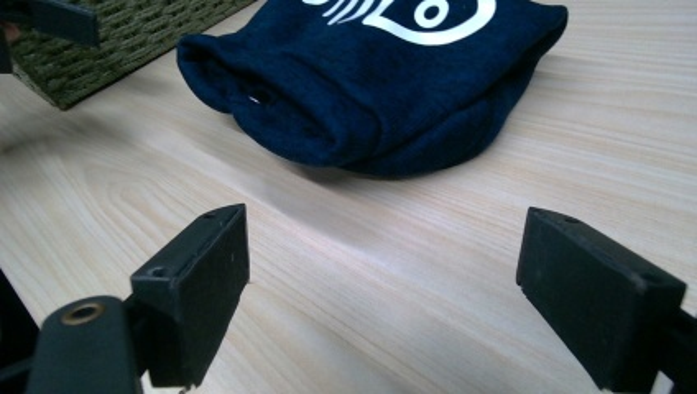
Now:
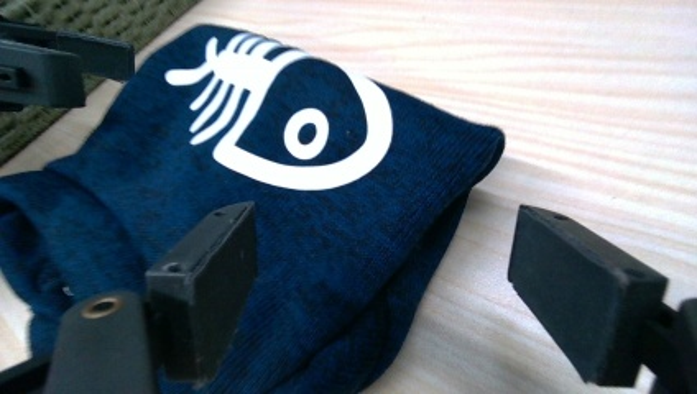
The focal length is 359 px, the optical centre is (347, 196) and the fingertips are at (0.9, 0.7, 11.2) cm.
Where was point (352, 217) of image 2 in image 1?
[468, 51]
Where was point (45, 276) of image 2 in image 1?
[230, 92]
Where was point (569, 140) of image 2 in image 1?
[602, 46]
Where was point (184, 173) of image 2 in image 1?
[344, 30]
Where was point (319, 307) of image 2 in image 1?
[454, 89]
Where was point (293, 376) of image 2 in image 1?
[434, 126]
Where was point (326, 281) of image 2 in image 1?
[455, 79]
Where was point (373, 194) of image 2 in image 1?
[484, 38]
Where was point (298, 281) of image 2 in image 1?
[431, 86]
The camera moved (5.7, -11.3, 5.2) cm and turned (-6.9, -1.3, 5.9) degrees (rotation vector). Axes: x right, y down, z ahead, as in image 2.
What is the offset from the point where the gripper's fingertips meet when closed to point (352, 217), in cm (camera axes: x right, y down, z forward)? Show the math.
Same point in image 1: (468, 51)
Lens distortion: small
Corrected for the turn = (468, 51) rotated by (6.9, 1.3, -5.9) degrees = (466, -17)
Disparity in y = -17 - 217 = -234 px
Pixels from centre = -17 - 196 = -213 px
Depth = (focal length * move down - pixels from centre * move ahead) / disparity = (359 * (-11.3) - (-213) * 5.2) / (-234) = (-4056.7 - (-1107.6)) / (-234) = -2949.1 / (-234) = 12.6 cm
Right of the camera = (x - centre x) * depth / focal length = (352 - 347) * 12.6 / 359 = 0.2 cm
Down from the camera = (y - centre y) * depth / focal length = (217 - 196) * 12.6 / 359 = 0.7 cm
Offset = (right, down, depth) - fingertips = (0.2, 0.7, 12.6) - (0.9, 0.7, 11.2) = (-0.7, 0.0, 1.4) cm
Between the fingers? maybe
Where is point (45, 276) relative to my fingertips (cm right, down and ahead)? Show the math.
Same point in image 1: (230, 92)
Lens distortion: small
Corrected for the turn = (230, 92) rotated by (6.9, 1.3, -5.9) degrees = (222, 57)
Disparity in y = 57 - 276 = -219 px
Pixels from centre = 57 - 196 = -139 px
Depth = (focal length * move down - pixels from centre * move ahead) / disparity = (359 * (-11.3) - (-139) * 5.2) / (-219) = (-4056.7 - (-722.8)) / (-219) = -3333.9 / (-219) = 15.2 cm
Right of the camera ~ -13.0 cm
Down from the camera ~ 3.5 cm
Offset = (right, down, depth) - fingertips = (-13.0, 3.5, 15.2) - (0.9, 0.7, 11.2) = (-13.9, 2.8, 4.0) cm
Between the fingers? no
